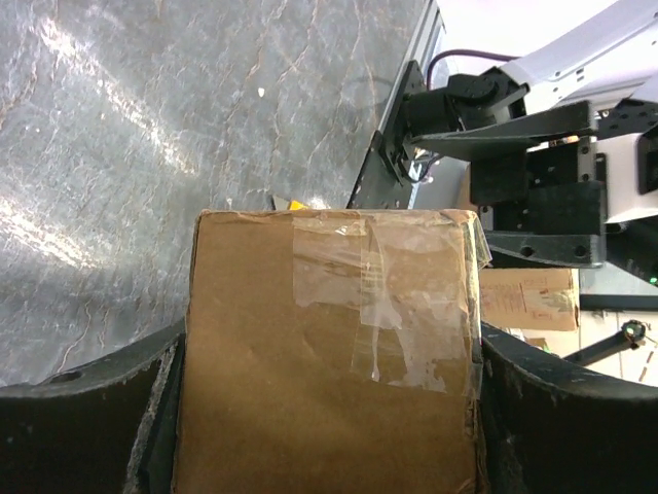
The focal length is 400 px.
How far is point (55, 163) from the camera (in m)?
0.196
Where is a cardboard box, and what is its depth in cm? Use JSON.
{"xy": [334, 360], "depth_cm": 10.0}
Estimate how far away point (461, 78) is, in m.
0.488
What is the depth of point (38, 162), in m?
0.190
